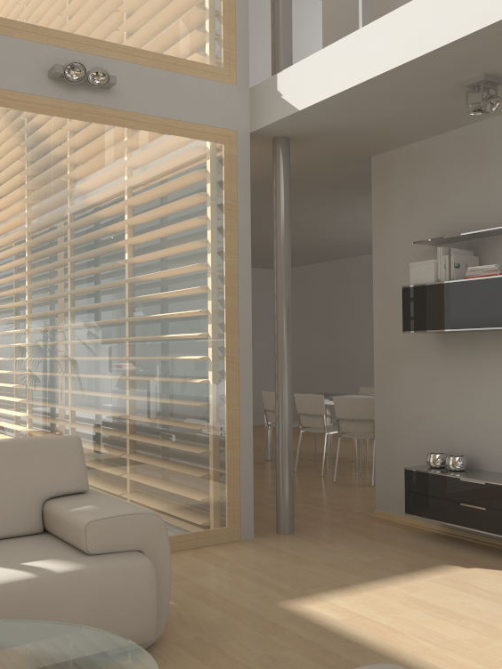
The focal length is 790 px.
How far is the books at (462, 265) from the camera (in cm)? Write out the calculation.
Endpoints: (461, 249), (461, 279)
Real size ≈ 19.2 cm
Apparent size = 279 − 249 = 30 px
Depth = focal length × real size / apparent size = 790 × 19.2 / 30 = 505.6 cm
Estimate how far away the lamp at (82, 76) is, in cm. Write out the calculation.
Endpoints: (49, 69), (116, 82)
Real size ≈ 39.1 cm
Apparent size = √((116 − 49)² + (82 − 69)²) = 68 px
Depth = focal length × real size / apparent size = 790 × 39.1 / 68 = 454.2 cm
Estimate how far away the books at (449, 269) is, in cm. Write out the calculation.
Endpoints: (444, 246), (444, 281)
Real size ≈ 22.4 cm
Apparent size = 281 − 246 = 35 px
Depth = focal length × real size / apparent size = 790 × 22.4 / 35 = 505.6 cm
